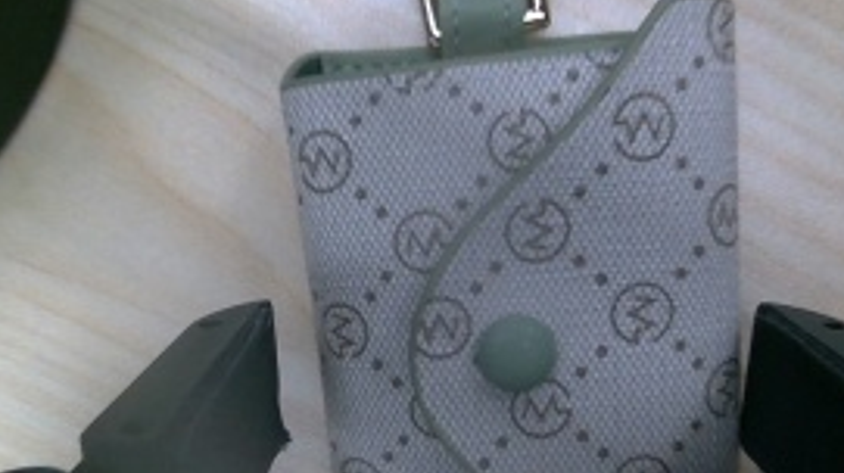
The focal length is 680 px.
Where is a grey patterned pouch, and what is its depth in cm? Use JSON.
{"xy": [518, 172], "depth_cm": 8.6}
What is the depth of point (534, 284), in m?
0.089
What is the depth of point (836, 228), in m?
0.111
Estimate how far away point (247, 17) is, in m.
0.109
